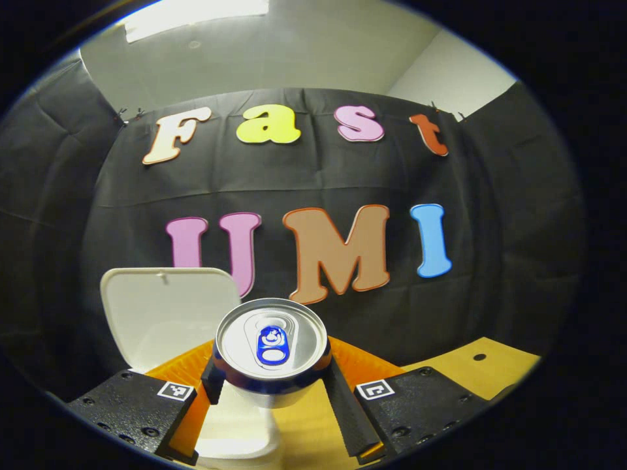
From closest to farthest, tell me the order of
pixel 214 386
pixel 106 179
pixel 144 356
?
1. pixel 214 386
2. pixel 144 356
3. pixel 106 179

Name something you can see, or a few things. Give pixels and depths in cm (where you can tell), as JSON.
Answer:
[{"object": "silver-topped blue pop can", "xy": [271, 343], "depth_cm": 9.2}, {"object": "white plastic bin", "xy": [239, 427]}]

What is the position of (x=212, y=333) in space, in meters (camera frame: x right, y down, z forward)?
(-0.118, 0.139, 0.206)

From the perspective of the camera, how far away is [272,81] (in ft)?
4.760

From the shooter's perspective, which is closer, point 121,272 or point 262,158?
point 121,272

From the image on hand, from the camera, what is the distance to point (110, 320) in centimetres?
14.3

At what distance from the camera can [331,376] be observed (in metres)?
0.089

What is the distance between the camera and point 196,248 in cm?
53.9

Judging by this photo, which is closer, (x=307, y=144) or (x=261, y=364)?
(x=261, y=364)

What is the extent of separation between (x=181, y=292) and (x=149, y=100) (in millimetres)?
2461

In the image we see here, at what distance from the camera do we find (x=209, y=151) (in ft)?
1.942

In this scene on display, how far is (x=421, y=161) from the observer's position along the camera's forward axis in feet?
2.186

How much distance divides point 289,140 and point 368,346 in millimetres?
836

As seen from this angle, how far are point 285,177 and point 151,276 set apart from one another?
20.11 inches

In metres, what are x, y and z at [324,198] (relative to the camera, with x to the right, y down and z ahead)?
(0.037, -0.125, 0.613)

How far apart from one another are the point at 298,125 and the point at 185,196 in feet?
1.606

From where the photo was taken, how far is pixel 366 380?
77 mm

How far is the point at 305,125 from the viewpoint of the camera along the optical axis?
0.662m
